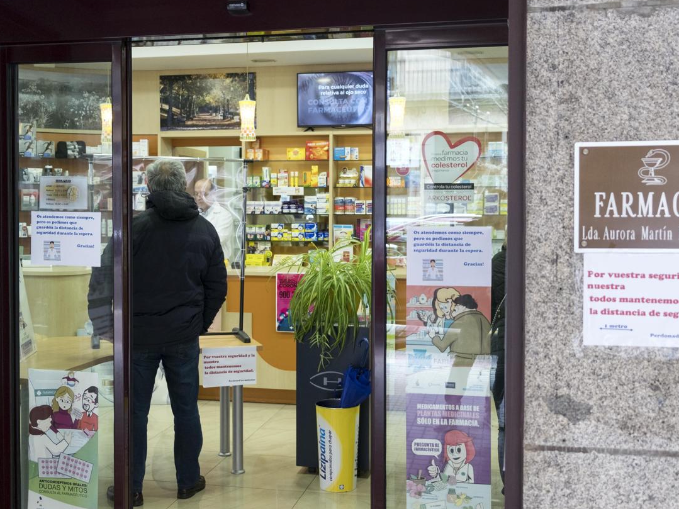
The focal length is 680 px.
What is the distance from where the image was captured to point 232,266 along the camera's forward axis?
17.5 ft

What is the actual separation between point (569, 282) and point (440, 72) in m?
1.69

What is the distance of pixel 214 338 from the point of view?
4401 millimetres

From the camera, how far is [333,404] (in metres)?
3.92

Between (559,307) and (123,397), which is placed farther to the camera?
(123,397)

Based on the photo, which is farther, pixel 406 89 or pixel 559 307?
pixel 406 89

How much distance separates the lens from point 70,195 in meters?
3.03

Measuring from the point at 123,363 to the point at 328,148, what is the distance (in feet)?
15.6

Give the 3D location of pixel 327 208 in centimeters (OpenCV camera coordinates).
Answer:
(-13, -50, 739)

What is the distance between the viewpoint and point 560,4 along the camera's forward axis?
1.24m

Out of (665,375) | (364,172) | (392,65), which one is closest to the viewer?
(665,375)

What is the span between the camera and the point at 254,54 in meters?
6.97

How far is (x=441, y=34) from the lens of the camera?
267cm

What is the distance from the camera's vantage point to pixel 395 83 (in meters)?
2.73

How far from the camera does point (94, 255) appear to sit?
9.83 feet

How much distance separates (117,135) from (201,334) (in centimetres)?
154

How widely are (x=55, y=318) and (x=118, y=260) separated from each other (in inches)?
17.1

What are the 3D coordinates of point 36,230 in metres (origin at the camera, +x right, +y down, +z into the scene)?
(-1.35, -0.11, 3.06)

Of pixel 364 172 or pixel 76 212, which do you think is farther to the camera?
pixel 364 172

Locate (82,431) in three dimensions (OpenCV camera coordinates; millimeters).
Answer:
(-1146, 789, 3067)

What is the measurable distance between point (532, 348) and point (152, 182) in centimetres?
292

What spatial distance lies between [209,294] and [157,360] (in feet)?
1.51

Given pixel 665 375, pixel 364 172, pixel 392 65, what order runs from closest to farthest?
1. pixel 665 375
2. pixel 392 65
3. pixel 364 172
